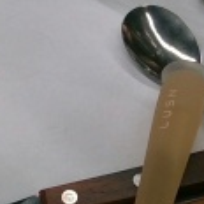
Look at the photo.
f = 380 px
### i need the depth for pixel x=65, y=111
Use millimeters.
170

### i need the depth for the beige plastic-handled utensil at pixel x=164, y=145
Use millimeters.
139

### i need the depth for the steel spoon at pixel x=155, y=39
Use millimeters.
183

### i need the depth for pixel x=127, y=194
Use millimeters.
139

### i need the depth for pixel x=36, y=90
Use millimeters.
178

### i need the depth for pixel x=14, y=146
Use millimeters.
158

